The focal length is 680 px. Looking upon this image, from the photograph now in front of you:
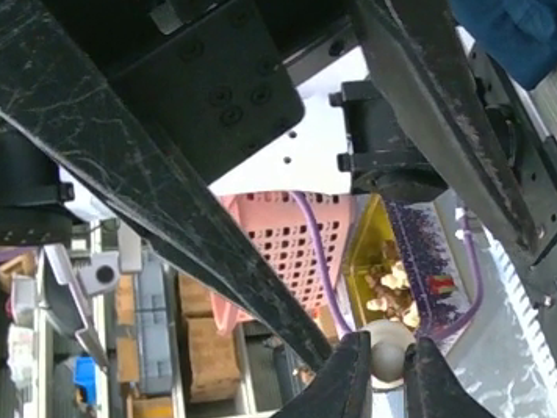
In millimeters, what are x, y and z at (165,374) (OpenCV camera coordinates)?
(-542, 820, 3426)

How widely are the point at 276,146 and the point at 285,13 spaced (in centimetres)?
30.3

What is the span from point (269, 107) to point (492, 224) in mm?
68

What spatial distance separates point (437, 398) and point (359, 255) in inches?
24.45

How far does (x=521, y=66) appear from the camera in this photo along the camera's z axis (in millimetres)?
471

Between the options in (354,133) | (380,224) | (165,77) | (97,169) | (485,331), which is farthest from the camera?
(380,224)

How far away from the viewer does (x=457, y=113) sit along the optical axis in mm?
150

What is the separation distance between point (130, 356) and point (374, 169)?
320.1cm

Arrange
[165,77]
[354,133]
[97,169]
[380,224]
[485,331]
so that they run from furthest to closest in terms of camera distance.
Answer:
[380,224] > [485,331] > [354,133] > [165,77] > [97,169]

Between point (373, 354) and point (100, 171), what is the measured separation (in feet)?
0.216

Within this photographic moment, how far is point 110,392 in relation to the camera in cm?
333.5

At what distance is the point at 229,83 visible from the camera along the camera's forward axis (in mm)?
179

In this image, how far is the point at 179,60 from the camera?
16.9 cm

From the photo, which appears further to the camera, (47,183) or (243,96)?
(47,183)

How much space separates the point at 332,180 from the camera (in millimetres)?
484

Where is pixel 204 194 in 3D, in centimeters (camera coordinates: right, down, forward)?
(-1.5, -0.3, 14.9)

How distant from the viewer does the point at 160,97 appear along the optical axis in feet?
0.567

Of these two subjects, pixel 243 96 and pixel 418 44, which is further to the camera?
pixel 243 96

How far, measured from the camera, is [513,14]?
45.6cm

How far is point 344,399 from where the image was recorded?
0.095 meters

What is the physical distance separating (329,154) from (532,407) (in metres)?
0.261

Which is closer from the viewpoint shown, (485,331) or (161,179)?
(161,179)

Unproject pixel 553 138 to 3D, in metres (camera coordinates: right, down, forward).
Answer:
(0.205, -0.054, 0.484)
